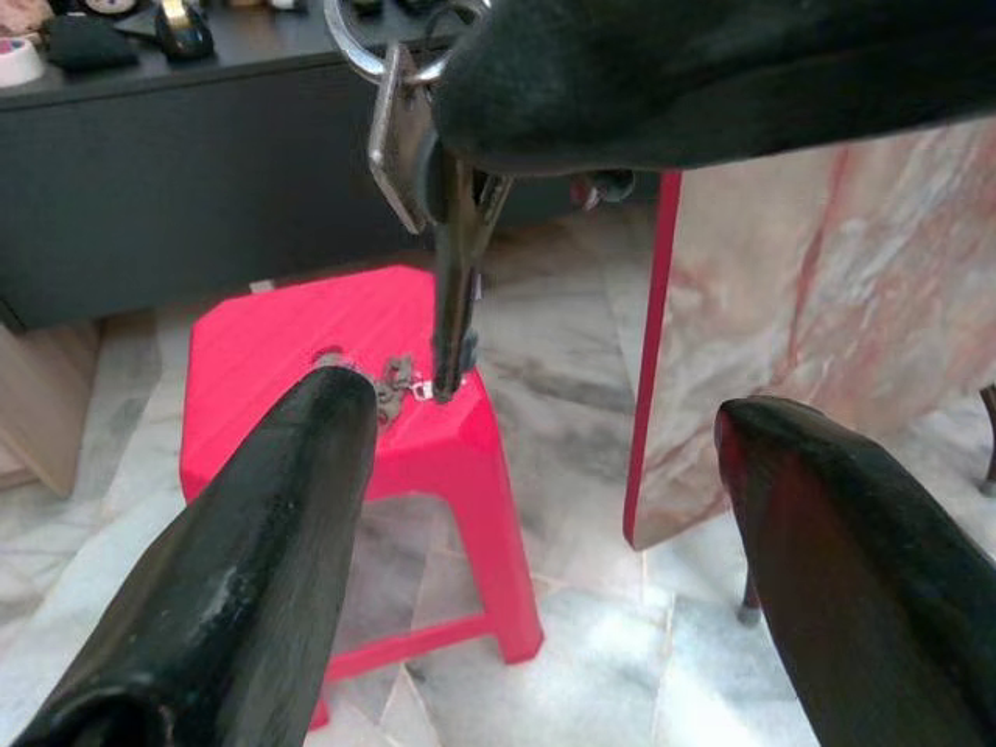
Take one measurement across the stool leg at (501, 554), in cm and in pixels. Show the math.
Physical size ≈ 5.6 cm
Edge pixels: (470, 562), (523, 549)
Size in pixels = √((523 − 470)² + (562 − 549)²) = 55 px
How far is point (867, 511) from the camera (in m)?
0.068
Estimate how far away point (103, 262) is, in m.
0.941
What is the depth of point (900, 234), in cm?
55.2
